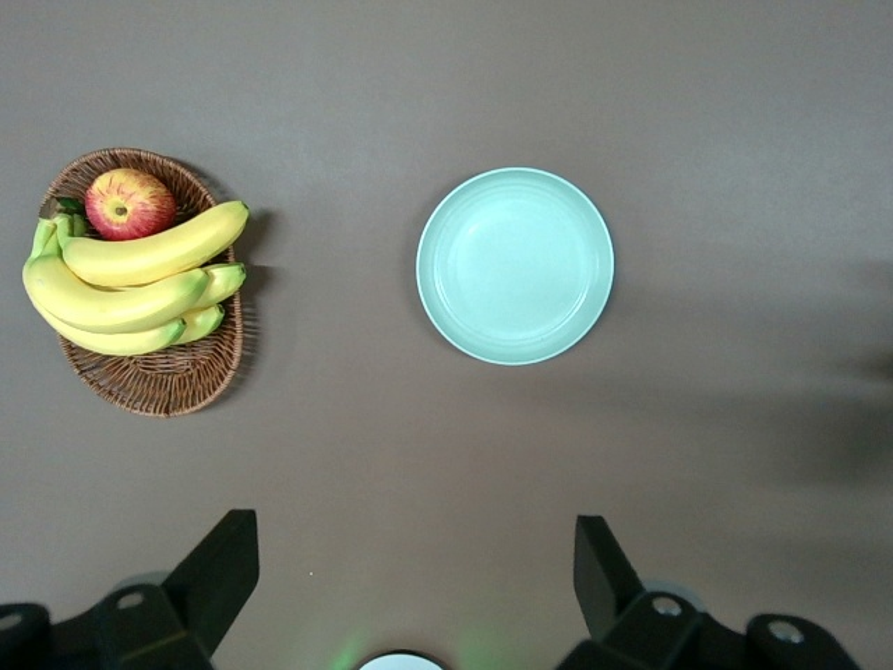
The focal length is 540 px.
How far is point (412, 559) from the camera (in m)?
0.656
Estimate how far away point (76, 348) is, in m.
0.577
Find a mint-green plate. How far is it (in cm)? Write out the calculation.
Position in the image: (514, 265)
Edges: (416, 266), (614, 266)
Size in the image = 614 - 416 = 198 px
Physical size: about 20.3 cm
Distance = focal length * physical size / size in the image = 540 * 20.3 / 198 = 55.4 cm
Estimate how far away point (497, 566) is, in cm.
65.5
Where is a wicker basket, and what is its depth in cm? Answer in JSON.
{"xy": [152, 377], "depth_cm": 60.6}
